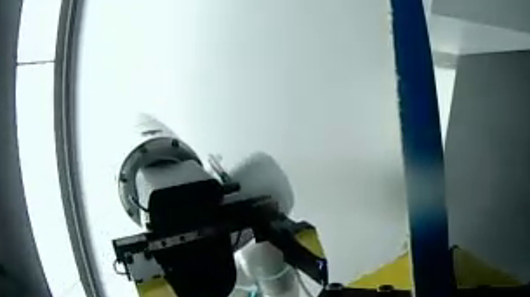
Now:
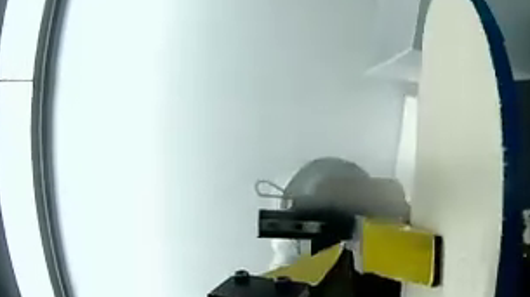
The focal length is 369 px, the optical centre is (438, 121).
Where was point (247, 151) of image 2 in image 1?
[268, 126]
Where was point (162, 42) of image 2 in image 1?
[182, 19]
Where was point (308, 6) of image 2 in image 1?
out of view
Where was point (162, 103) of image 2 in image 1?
[183, 79]
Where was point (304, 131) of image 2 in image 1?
[326, 105]
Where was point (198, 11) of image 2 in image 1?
out of view
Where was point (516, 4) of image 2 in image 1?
out of view
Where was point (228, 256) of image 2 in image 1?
hidden
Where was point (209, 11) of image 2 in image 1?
out of view
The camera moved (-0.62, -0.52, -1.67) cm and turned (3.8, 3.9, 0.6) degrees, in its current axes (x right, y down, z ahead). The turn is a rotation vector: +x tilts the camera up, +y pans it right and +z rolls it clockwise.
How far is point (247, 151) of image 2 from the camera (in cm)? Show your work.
Same point in image 1: (268, 126)
Lens distortion: too large to triangulate
Depth by eye ~ 142.9 cm
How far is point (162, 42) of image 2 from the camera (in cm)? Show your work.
Same point in image 1: (182, 19)
Lens distortion: too large to triangulate
Depth by eye ~ 125.3 cm
